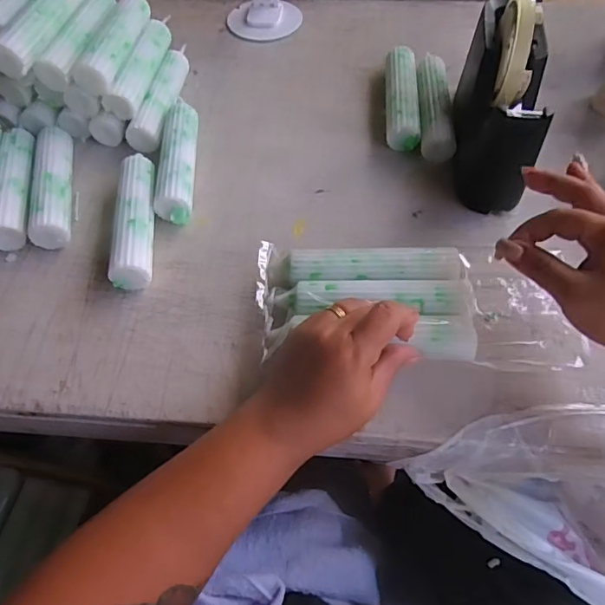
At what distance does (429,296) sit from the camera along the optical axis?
38.3 centimetres

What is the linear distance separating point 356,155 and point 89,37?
0.293m

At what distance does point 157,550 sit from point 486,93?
0.450 meters

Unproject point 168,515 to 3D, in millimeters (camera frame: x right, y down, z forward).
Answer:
(-79, 125, 296)

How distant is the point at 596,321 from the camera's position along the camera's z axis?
11.79 inches

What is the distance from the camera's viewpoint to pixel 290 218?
0.467m

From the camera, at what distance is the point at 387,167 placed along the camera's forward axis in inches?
19.73

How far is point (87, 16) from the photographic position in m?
0.512

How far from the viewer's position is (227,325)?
0.410 meters

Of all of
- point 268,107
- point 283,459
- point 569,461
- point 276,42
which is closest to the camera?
point 283,459

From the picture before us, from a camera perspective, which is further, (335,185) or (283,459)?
(335,185)

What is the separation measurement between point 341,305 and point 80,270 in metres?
0.249

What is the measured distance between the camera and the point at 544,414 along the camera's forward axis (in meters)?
0.365

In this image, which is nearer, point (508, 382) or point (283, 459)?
point (283, 459)

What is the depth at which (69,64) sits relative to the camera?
18.75 inches

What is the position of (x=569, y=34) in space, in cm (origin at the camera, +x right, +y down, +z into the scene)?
(32.1, -32.3, 60.5)

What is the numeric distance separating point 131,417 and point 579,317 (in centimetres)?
31.5

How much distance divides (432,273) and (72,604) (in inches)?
12.52

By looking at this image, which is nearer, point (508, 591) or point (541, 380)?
point (541, 380)

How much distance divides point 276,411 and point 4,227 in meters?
0.298

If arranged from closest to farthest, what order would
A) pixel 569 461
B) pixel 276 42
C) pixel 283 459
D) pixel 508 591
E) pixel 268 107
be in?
pixel 283 459, pixel 569 461, pixel 508 591, pixel 268 107, pixel 276 42

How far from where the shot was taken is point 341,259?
40.3cm

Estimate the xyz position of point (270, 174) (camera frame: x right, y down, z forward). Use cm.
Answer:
(-3.1, -12.7, 49.8)
